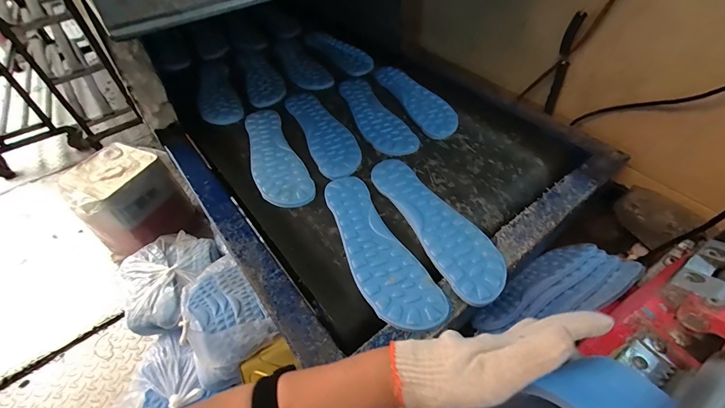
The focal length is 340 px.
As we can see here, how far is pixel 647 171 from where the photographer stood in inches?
22.70

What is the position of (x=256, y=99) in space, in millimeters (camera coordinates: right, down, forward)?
(-227, -224, 718)

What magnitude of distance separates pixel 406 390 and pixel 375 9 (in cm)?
81.2

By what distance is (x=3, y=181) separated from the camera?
1489 millimetres

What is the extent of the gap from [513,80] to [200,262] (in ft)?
3.247

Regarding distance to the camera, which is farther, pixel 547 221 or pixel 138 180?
pixel 138 180

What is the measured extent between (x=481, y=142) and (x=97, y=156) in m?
1.277

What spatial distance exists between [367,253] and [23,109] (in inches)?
87.32

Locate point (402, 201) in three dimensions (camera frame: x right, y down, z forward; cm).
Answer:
(6.0, -0.4, 50.4)

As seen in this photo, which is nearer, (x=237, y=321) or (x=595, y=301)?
(x=595, y=301)

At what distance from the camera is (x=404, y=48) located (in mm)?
813

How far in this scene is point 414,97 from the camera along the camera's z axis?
0.689 m

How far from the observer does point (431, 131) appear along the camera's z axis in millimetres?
620

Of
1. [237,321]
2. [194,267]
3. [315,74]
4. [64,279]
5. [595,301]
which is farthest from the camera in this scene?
[64,279]

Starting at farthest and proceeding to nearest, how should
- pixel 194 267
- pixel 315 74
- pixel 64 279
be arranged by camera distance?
pixel 64 279 > pixel 194 267 > pixel 315 74

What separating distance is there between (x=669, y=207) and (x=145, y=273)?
49.17 inches

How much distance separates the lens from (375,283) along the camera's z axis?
41.4 cm

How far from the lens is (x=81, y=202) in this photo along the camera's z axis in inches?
39.49

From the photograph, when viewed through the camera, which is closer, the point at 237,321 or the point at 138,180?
the point at 237,321

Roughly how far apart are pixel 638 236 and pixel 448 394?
496 millimetres

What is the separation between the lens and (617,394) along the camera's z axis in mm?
241

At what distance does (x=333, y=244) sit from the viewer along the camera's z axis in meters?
0.471

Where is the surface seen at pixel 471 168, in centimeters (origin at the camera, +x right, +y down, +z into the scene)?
(18.3, -5.9, 56.1)
